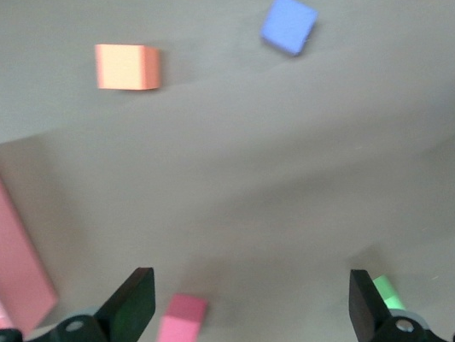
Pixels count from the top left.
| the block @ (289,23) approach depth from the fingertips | 11.5 inches |
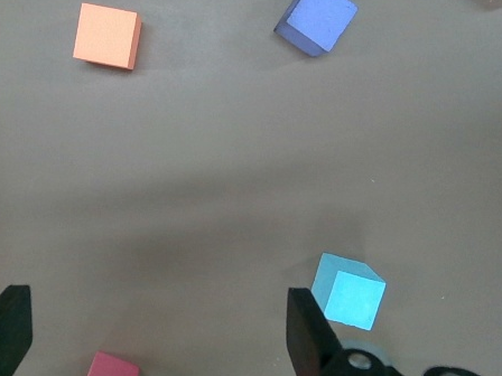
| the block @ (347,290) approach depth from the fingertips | 12.8 inches |
